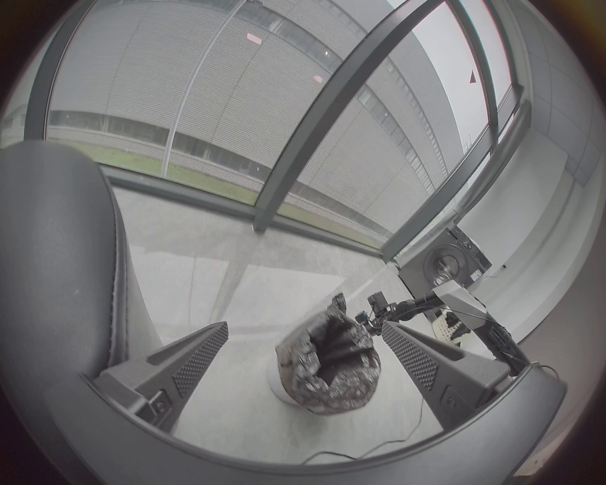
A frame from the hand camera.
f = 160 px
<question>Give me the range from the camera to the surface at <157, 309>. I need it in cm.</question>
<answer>33.3</answer>
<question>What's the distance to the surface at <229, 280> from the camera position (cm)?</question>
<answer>53.8</answer>
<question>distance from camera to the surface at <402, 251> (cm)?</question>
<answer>176.1</answer>
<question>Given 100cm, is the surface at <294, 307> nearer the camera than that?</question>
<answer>Yep.</answer>
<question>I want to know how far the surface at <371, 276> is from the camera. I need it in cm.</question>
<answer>123.8</answer>
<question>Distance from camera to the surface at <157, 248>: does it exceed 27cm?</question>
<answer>Yep.</answer>
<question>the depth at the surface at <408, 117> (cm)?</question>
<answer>68.9</answer>
